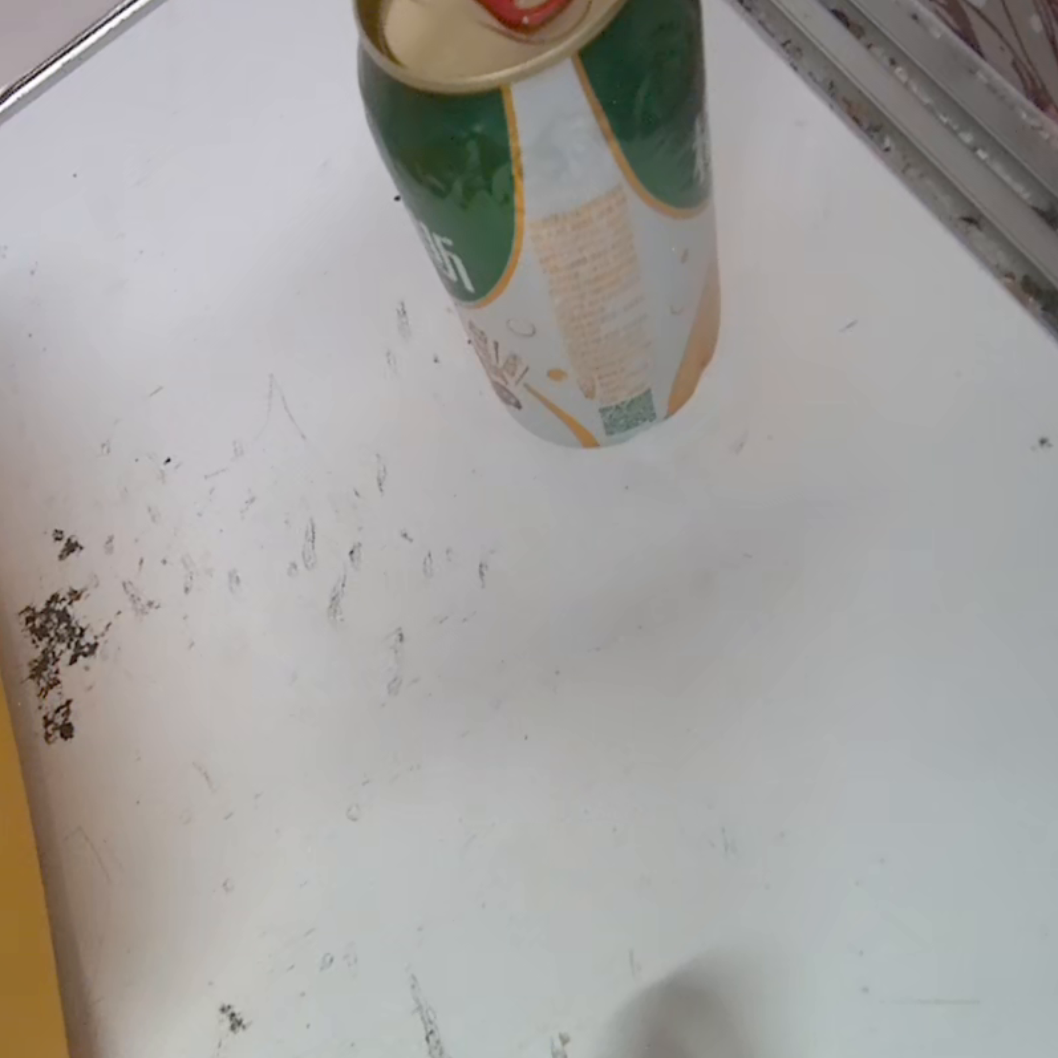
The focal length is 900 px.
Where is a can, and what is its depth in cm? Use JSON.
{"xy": [529, 5], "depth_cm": 15.2}
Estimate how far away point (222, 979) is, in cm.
23.9
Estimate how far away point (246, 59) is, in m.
0.33
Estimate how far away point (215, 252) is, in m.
0.31
